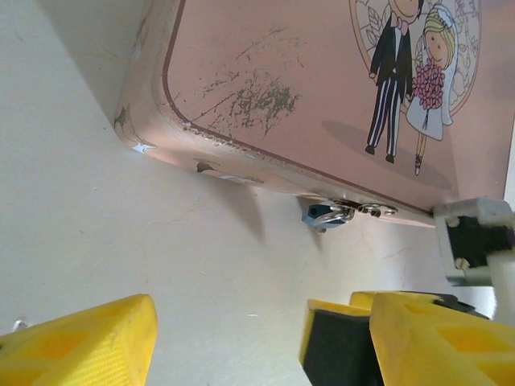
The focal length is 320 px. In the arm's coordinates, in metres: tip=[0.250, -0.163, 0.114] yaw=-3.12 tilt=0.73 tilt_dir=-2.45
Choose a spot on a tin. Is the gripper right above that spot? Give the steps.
Tin: pixel (322, 96)
Going straight down, the gripper lands at: (159, 253)
Gap right in the picture ≈ 0.039 m
Gap up in the picture ≈ 0.071 m
Picture right, in the arm's axes = (cos(yaw), sin(yaw)) = (cos(-3.12), sin(-3.12)) = (-1.000, -0.022)
Picture up, in the arm's axes = (-sin(yaw), cos(yaw)) = (0.022, -1.000)
Move = gap right × picture right + gap up × picture up = 0.039 × (-1.000, -0.022) + 0.071 × (0.022, -1.000) = (-0.037, -0.072) m
New position = tip + move = (0.250, -0.163) + (-0.037, -0.072) = (0.213, -0.235) m
Distance to move = √((-0.037)² + (-0.072)²) = 0.081 m
Lined up (within 0.02 m)? 0.081 ≥ 0.02, so no
